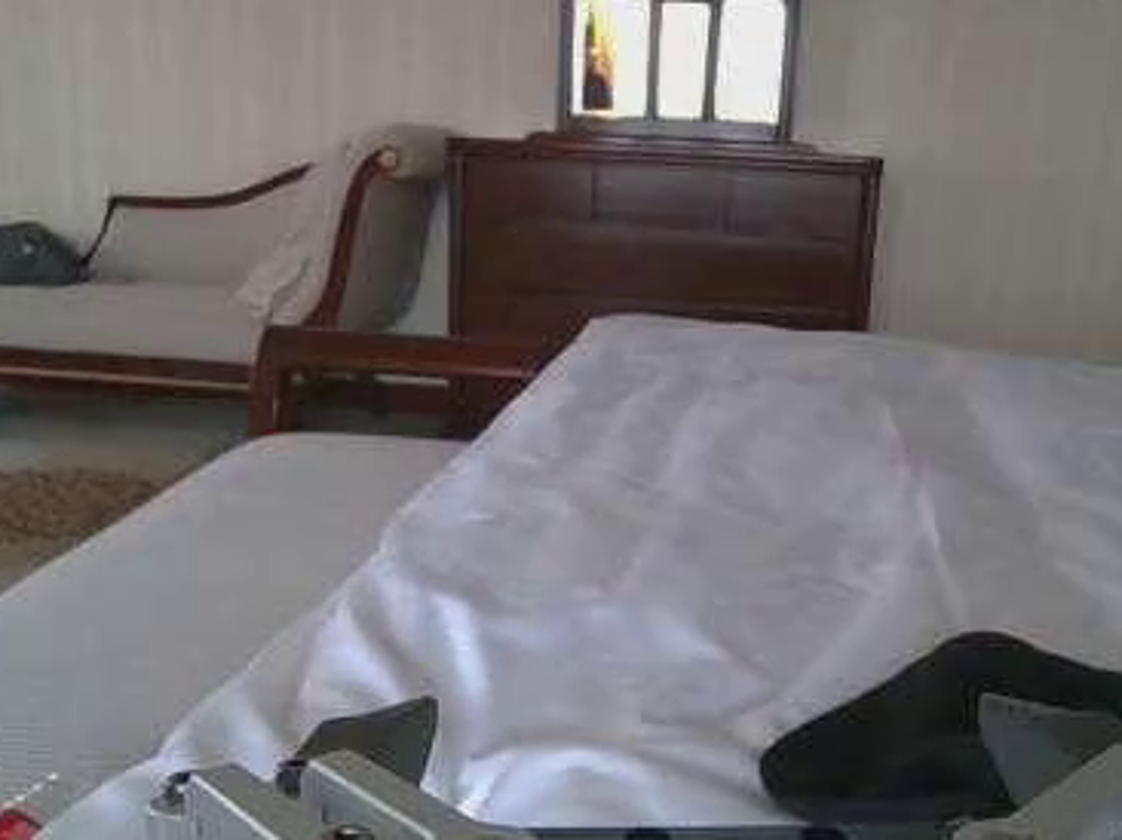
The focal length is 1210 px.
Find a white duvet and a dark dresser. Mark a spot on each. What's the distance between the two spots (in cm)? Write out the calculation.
White duvet: at (718, 522), depth: about 90.5 cm
Dark dresser: at (574, 228), depth: about 324.1 cm
Difference across the image: about 68.2 cm
Depth difference = 324.1 - 90.5 = 233.6 cm
Total distance = sqrt(difference across the image^2 + depth difference^2) = sqrt(68.2^2 + 233.6^2) = 243.4 cm
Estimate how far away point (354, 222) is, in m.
3.021
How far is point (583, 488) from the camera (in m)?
0.983
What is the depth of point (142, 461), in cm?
311.8
